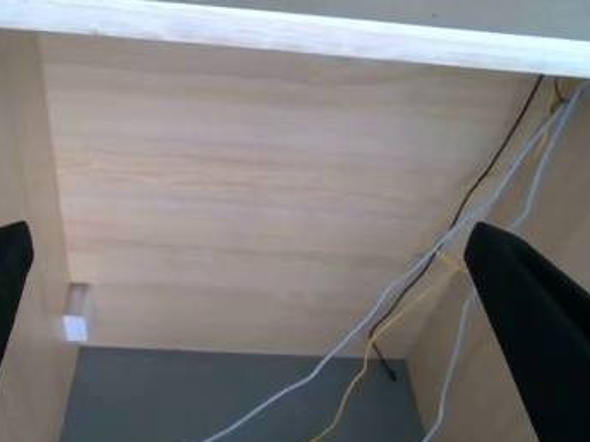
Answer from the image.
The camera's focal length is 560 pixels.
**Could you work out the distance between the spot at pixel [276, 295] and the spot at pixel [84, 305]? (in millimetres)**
404

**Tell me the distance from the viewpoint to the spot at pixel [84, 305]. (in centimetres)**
109.7

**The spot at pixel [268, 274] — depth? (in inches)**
47.5

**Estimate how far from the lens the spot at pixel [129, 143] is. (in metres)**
0.946

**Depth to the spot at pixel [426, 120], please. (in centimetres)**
100.0

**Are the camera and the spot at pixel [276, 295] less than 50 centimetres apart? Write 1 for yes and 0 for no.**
0

